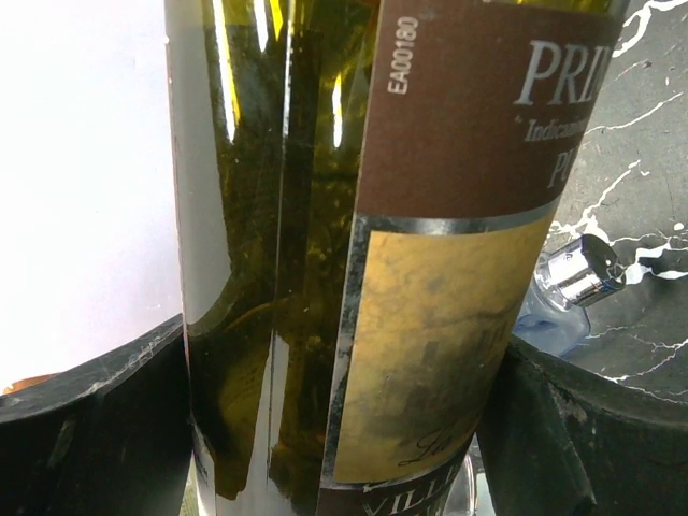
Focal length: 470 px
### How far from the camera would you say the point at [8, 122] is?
roughly 59.1 cm

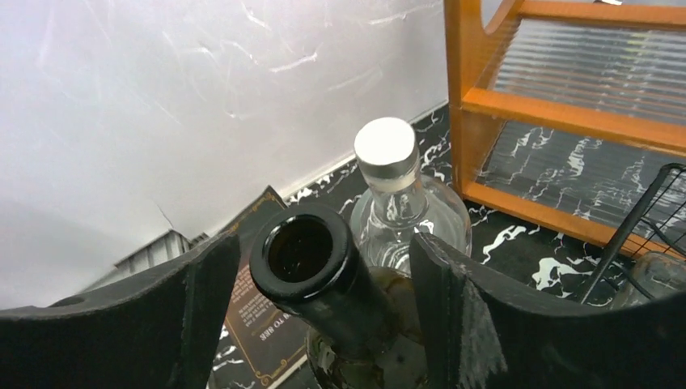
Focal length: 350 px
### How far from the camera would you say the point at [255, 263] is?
roughly 10.9 cm

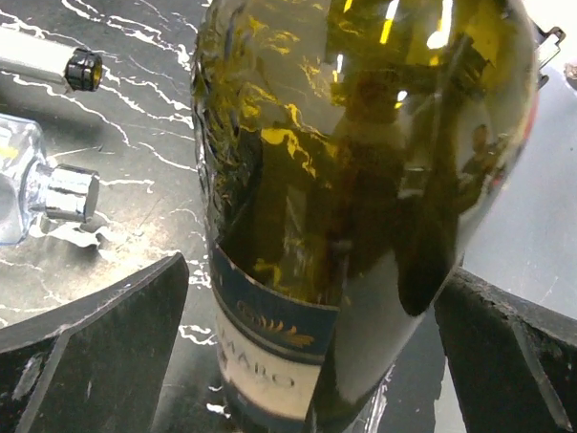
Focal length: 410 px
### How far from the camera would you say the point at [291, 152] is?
roughly 7.1 cm

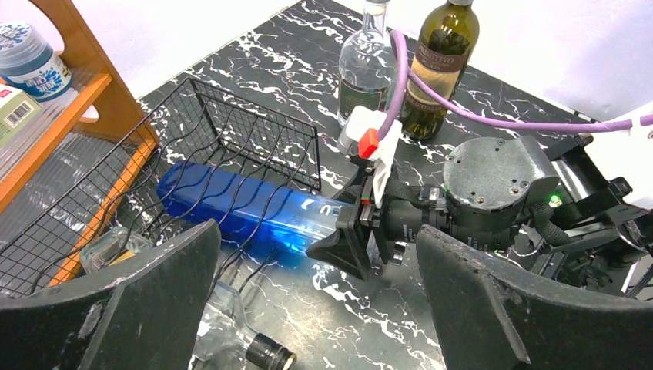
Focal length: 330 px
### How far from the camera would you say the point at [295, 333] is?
roughly 41.2 cm

